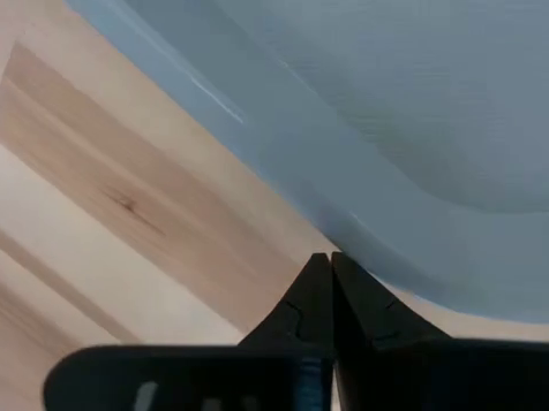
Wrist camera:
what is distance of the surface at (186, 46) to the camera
It's roughly 0.107 m from the lens.
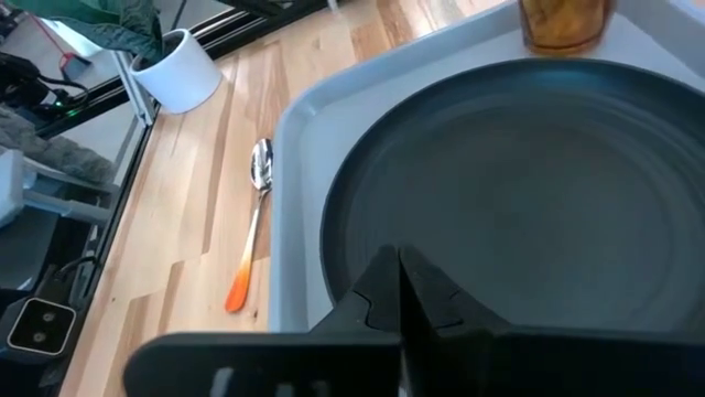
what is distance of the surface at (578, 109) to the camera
It's roughly 0.263 m from the lens.
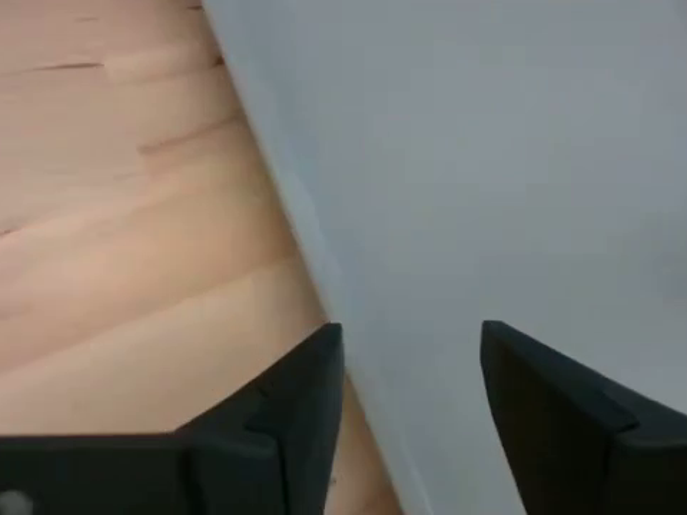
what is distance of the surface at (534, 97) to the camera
It's roughly 0.217 m from the lens.
